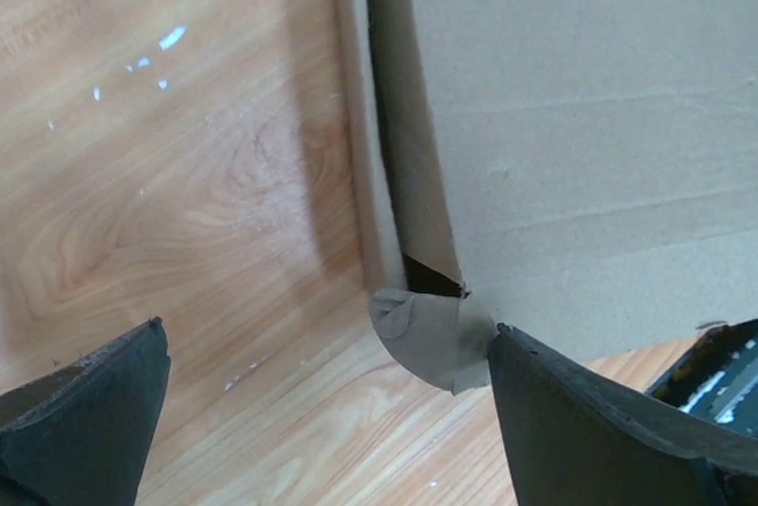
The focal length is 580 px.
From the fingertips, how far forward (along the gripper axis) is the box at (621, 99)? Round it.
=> 6 cm.
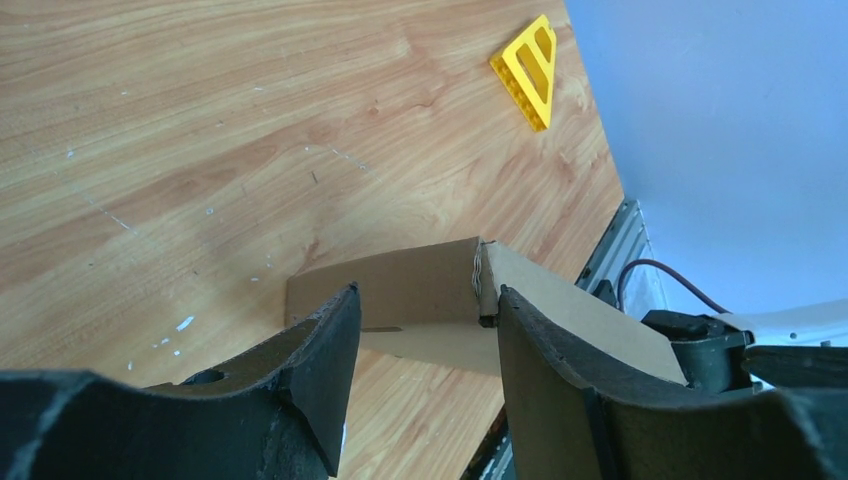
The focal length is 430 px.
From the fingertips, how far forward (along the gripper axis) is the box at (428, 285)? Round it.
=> 2 cm.
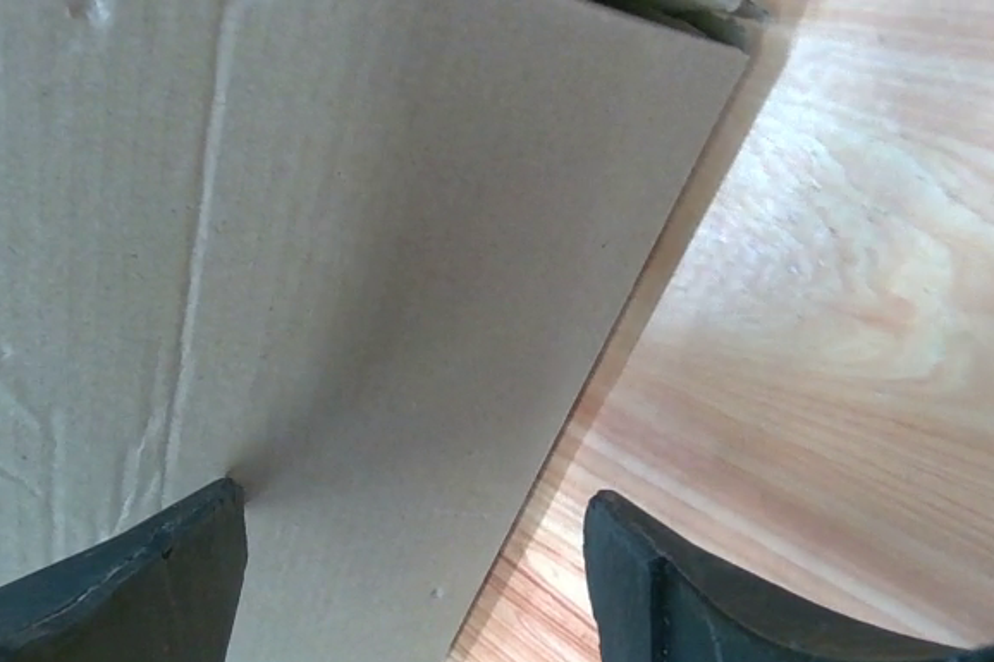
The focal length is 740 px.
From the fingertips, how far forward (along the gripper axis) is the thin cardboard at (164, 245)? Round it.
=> 1 cm.
